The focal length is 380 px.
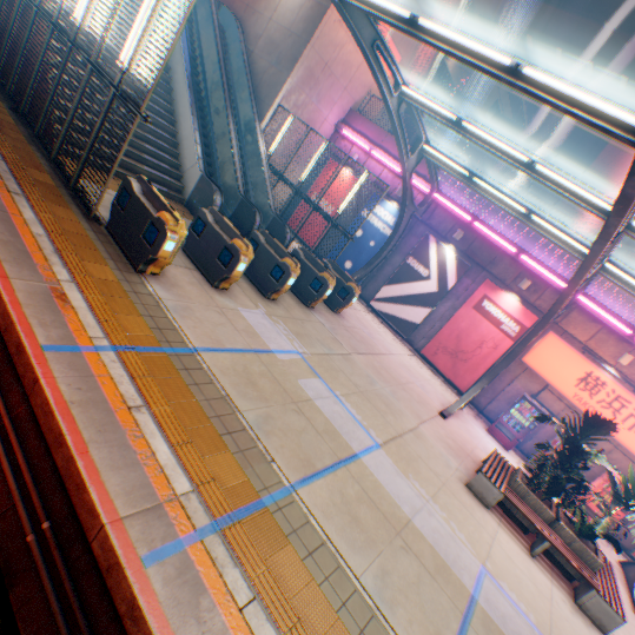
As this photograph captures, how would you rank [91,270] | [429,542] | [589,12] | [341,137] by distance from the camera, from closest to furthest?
[429,542] < [91,270] < [589,12] < [341,137]

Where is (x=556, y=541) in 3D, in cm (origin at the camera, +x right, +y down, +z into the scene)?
(564, 527, 829)

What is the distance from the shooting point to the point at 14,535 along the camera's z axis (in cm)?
408

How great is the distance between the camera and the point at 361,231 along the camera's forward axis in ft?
63.8

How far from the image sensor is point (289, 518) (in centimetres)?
504

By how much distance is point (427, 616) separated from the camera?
16.4 feet

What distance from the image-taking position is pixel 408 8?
62.0ft

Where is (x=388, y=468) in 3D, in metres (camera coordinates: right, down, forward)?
(1.49, 3.16, 7.64)

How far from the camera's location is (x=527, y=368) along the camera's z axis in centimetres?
1483

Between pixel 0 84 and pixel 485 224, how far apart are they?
1664cm

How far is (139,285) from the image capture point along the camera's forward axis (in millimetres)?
7640

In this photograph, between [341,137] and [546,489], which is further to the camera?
[341,137]

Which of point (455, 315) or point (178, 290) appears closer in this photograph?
point (178, 290)

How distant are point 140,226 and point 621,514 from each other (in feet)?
54.9

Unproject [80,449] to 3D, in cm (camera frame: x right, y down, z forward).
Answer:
(-257, 145, 417)

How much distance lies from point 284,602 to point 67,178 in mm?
9853

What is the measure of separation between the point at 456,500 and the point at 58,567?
24.8 feet

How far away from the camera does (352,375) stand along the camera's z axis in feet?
34.8

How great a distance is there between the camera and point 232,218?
595 inches

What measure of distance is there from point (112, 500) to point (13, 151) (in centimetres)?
888

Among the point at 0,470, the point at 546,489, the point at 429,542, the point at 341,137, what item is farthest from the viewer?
the point at 341,137

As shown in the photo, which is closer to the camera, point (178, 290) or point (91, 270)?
point (91, 270)

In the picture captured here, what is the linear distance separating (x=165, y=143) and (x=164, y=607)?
1405 centimetres
